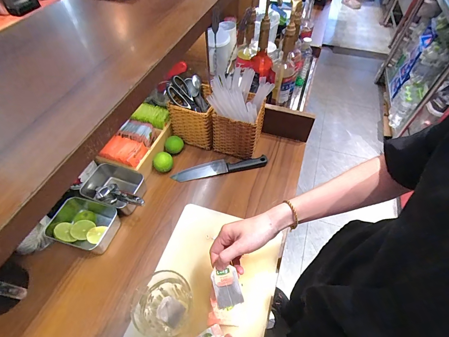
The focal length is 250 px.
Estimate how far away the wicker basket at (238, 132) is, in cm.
69.2
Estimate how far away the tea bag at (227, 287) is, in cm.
36.5
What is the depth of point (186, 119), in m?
0.666
